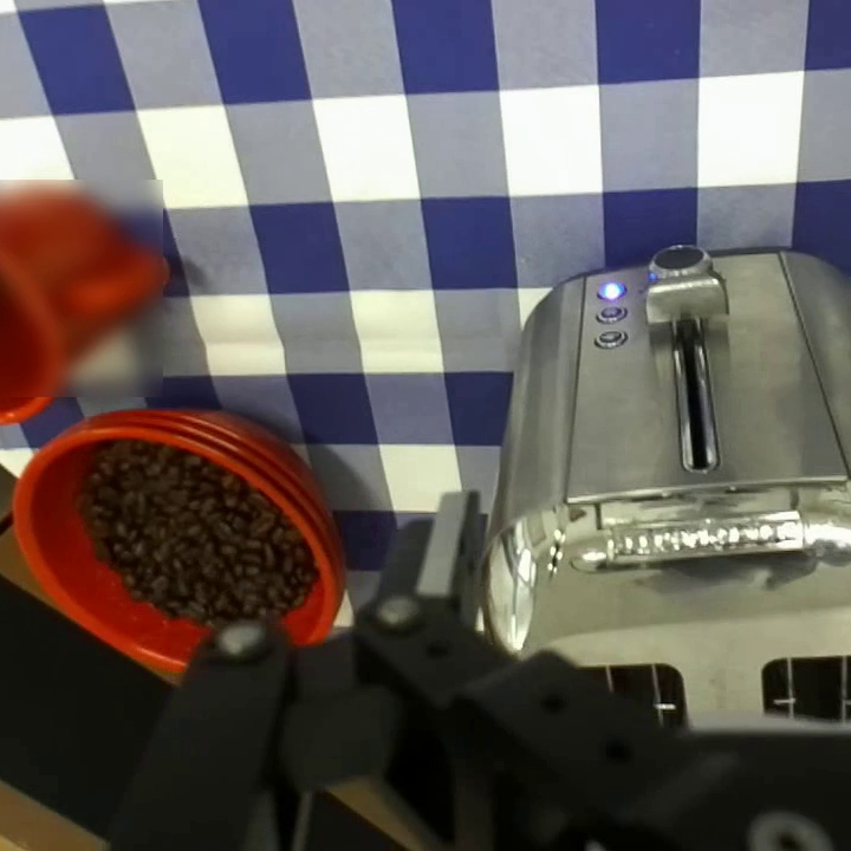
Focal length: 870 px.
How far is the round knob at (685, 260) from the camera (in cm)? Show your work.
Real size ≈ 2.3 cm
Edge pixels: (649, 265), (709, 257)
Size in the image = √((709 − 649)² + (265 − 257)²) = 61 px
Depth = focal length × real size ÷ size in the image = 870 × 2.3 ÷ 61 = 32.8 cm
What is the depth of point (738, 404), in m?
0.278
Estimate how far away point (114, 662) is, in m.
0.797
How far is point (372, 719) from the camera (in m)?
0.112
